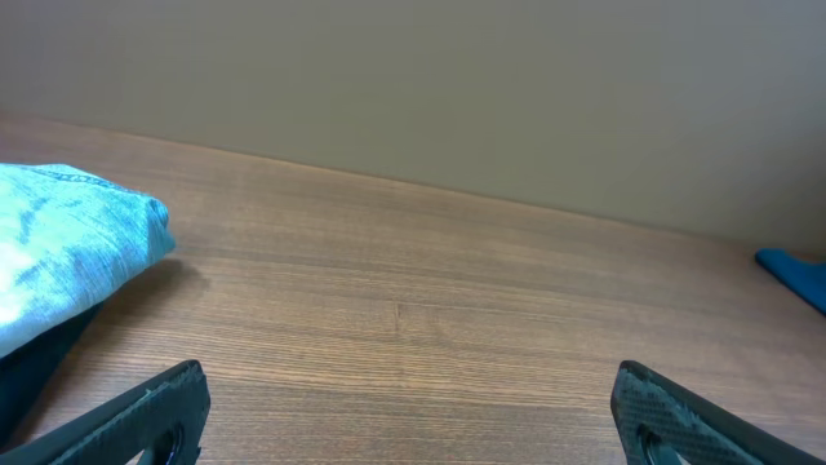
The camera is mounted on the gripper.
Q1. Determine whether the blue cloth @ (84,234) is within 12 centimeters of the end-effector fingertips. Return JSON.
A1. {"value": false}

Q2. What is the depth gap between the gripper fingertips and the dark blue fabric @ (30,363), along the approach direction only, in centimeters? Return JSON.
A2. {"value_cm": 10.5}

Q3. Can you confirm the dark blue fabric @ (30,363) lies to the right of the end effector? Return JSON.
A3. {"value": false}

